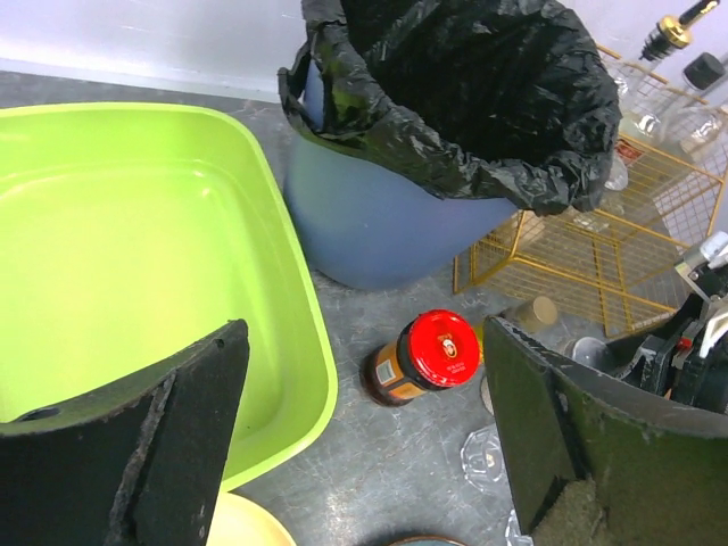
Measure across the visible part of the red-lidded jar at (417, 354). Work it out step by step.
True size ≈ 5.7 cm
Opposite edges: (408, 325), (430, 390)
Apparent size = √((430 - 408)² + (390 - 325)²) = 69 px
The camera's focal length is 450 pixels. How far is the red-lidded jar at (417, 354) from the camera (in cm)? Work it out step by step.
Depth = focal length × true size / apparent size = 450 × 5.7 / 69 = 37.2 cm
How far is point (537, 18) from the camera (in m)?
0.388
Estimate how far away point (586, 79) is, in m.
0.368
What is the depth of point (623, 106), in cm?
48.1
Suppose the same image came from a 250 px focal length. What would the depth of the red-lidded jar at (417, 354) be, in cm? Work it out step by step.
Depth = focal length × true size / apparent size = 250 × 5.7 / 69 = 20.7 cm
